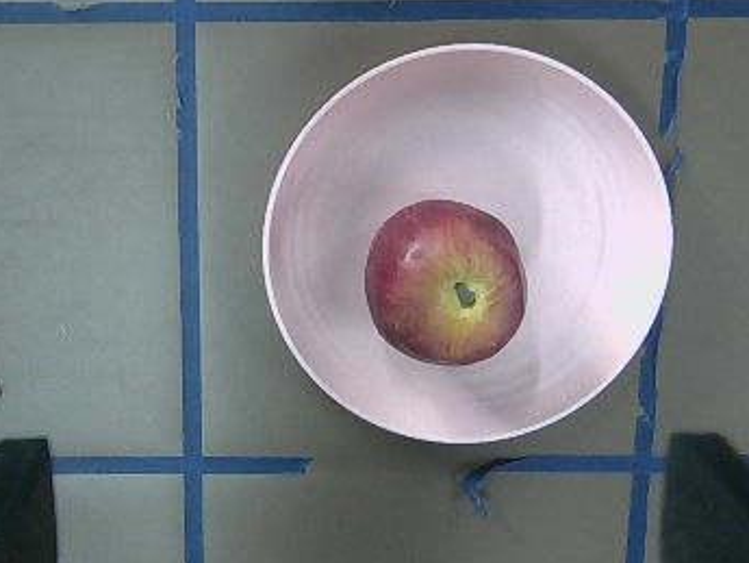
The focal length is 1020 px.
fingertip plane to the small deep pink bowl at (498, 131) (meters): 0.345
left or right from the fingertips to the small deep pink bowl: right
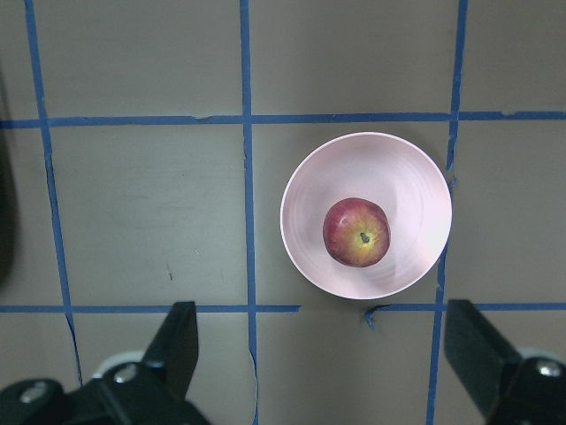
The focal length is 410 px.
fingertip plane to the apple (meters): 0.269
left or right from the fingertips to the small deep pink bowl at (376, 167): right
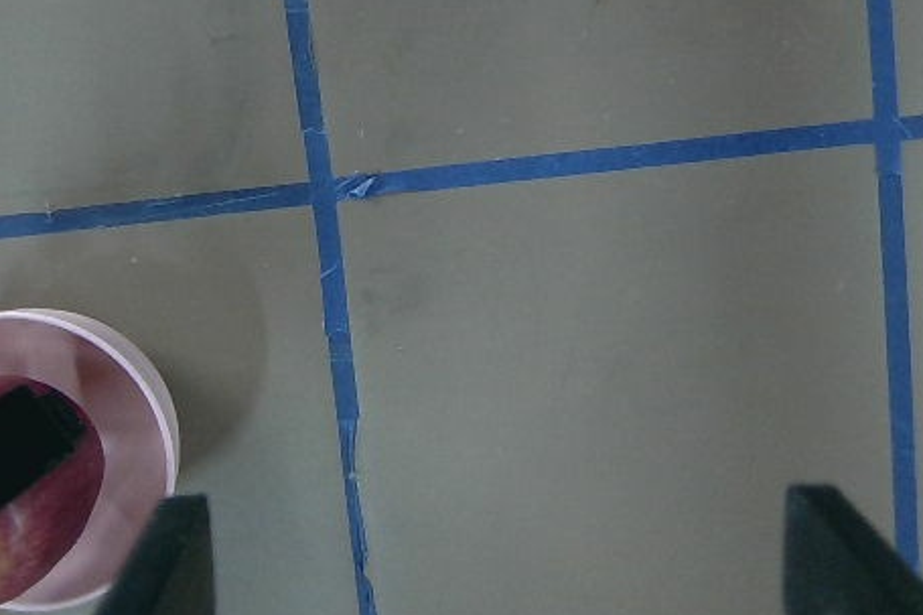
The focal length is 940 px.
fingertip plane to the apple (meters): 0.151
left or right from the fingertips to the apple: left
